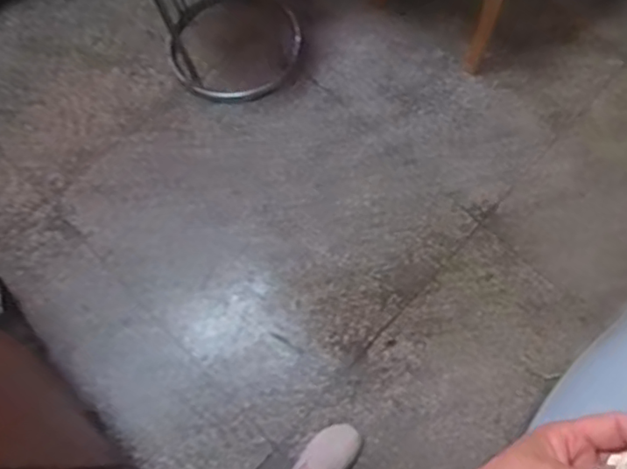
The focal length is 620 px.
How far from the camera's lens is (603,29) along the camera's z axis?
1.780m

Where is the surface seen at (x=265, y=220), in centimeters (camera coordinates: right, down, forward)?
(-12.2, -4.2, 170.1)

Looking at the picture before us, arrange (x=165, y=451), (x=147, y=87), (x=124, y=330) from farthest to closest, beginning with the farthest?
(x=147, y=87), (x=124, y=330), (x=165, y=451)

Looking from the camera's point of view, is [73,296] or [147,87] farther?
[147,87]

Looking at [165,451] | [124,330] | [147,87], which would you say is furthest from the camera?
[147,87]

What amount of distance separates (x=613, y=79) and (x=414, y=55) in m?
0.623

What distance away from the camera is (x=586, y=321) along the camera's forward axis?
1.490 m

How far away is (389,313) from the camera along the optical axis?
61.55 inches

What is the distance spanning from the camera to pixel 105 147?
1.859 m

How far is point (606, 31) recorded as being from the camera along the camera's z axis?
70.13 inches

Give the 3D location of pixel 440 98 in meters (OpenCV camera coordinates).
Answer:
(0.369, -0.395, 1.726)

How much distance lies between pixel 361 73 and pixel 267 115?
0.299 meters

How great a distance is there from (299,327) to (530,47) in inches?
43.94

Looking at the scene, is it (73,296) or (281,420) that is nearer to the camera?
(281,420)

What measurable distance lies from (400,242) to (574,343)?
505 mm

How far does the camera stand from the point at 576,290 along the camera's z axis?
148.4 centimetres

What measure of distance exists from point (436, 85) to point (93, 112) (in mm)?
1026

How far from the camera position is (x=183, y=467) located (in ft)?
4.937

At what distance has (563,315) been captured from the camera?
1489mm

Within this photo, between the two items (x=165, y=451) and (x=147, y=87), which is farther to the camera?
(x=147, y=87)

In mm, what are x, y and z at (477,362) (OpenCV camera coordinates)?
(401, 311, 1489)

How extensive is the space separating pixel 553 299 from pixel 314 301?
603 mm

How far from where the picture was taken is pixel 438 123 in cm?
170.2
